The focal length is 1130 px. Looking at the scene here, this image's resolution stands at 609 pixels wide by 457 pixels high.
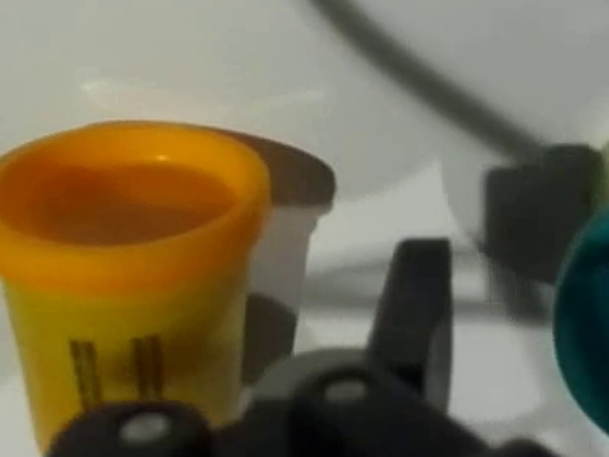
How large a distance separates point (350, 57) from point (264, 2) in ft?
0.06

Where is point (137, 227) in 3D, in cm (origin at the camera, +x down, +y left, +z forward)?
(-0.1, 2.9, 21.6)

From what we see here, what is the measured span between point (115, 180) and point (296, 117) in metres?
0.04

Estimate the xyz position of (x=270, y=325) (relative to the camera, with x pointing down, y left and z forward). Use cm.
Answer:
(2.1, 0.6, 25.1)

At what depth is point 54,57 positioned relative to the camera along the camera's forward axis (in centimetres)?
23.5

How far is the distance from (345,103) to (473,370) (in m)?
0.07

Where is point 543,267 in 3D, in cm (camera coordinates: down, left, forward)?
(0.9, -5.0, 23.3)

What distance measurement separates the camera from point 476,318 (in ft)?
0.79

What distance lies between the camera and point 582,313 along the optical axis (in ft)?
0.59

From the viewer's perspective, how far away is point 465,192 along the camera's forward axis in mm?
230

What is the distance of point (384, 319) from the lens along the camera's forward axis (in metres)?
0.13

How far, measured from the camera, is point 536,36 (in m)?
0.21

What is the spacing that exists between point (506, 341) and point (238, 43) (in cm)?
8.4

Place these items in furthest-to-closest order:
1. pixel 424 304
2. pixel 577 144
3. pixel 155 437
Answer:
pixel 577 144 > pixel 424 304 > pixel 155 437

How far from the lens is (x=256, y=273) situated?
0.806 ft

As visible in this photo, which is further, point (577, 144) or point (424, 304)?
point (577, 144)

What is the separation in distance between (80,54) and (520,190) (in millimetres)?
91

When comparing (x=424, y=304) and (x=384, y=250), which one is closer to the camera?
(x=424, y=304)

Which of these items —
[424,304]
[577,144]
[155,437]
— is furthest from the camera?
[577,144]

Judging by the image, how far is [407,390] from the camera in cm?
11.9

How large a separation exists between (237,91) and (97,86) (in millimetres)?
28

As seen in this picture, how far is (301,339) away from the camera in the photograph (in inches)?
9.88
